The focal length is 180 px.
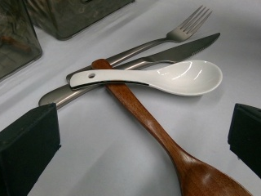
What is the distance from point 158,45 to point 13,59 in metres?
0.152

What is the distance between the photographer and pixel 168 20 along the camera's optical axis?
24.8 cm

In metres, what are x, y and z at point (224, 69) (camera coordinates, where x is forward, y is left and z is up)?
(0.195, -0.103, 0.031)

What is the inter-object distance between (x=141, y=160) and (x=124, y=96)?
5.2 centimetres

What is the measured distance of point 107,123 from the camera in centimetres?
14.4

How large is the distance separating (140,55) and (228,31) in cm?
13.9

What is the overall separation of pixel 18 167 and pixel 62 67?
134mm

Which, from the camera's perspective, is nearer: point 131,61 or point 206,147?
point 206,147

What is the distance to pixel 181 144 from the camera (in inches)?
5.42

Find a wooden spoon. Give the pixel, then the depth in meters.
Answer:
(147, 123), 0.131 meters

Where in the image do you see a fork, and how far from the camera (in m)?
(159, 40), 0.211 m

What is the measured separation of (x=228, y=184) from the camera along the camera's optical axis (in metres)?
0.107

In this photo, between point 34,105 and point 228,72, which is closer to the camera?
point 34,105

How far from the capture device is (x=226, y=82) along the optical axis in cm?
18.3

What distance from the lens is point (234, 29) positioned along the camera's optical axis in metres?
0.247

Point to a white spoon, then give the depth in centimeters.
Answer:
[159,77], 16.2 centimeters

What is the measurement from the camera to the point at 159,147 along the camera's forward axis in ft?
0.444

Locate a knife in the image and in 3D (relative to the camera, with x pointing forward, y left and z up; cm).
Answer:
[174,51], at (20.2, -5.0, 5.3)

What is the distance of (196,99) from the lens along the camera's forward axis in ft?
0.544

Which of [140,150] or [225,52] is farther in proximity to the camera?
[225,52]

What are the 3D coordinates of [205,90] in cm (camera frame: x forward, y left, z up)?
(15.3, -6.5, 0.7)
